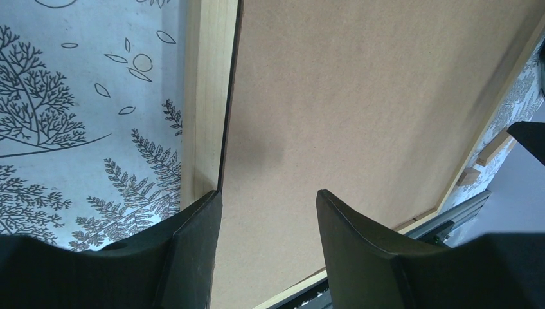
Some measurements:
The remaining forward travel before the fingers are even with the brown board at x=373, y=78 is 8.5 cm.
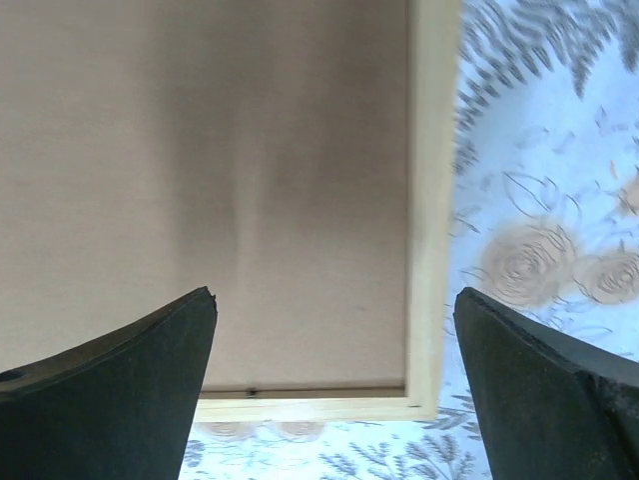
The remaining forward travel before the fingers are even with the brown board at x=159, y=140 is 5.3 cm.
